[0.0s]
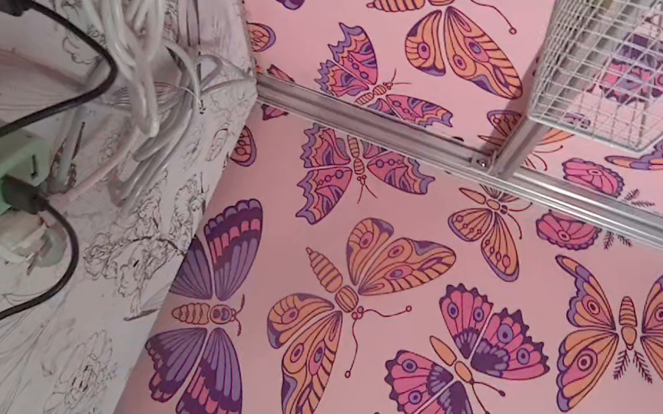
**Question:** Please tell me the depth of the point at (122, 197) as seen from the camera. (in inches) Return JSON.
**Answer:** {"result_in": 20.0}

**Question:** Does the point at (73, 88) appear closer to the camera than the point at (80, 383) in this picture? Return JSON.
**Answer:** {"result": true}

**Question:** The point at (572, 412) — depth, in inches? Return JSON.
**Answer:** {"result_in": 29.2}

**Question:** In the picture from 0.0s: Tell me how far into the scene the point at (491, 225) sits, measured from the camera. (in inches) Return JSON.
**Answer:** {"result_in": 32.3}

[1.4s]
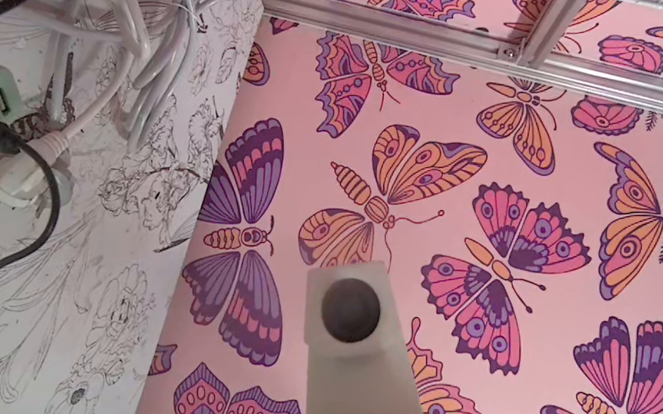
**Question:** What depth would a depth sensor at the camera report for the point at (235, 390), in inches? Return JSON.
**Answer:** {"result_in": 29.0}

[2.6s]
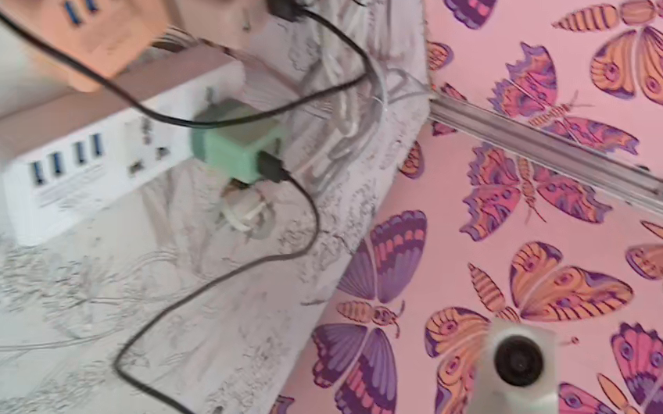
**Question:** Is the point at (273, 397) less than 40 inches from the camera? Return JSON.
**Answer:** {"result": true}

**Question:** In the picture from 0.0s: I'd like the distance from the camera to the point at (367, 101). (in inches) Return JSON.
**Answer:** {"result_in": 32.4}

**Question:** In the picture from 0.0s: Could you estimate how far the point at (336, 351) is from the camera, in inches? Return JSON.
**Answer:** {"result_in": 30.1}

